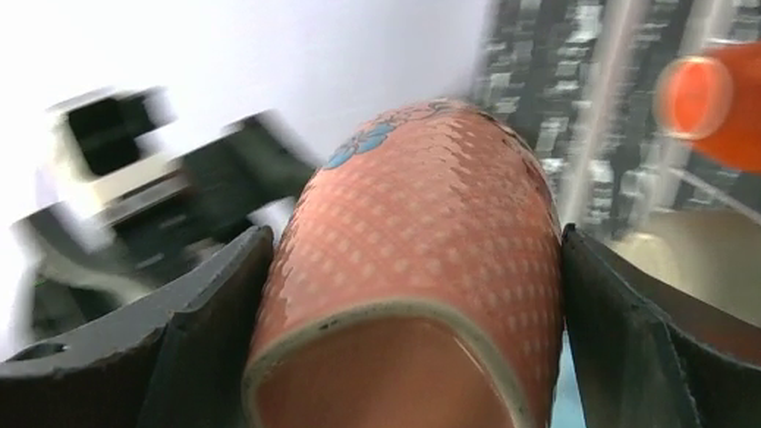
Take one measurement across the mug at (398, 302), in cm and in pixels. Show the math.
Actual span ≈ 5.9 cm
Edges: (261, 302), (562, 302)
Span in pixels = 562 - 261 = 301 px
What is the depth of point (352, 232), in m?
0.111
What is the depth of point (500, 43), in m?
0.726
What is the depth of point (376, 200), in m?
0.117
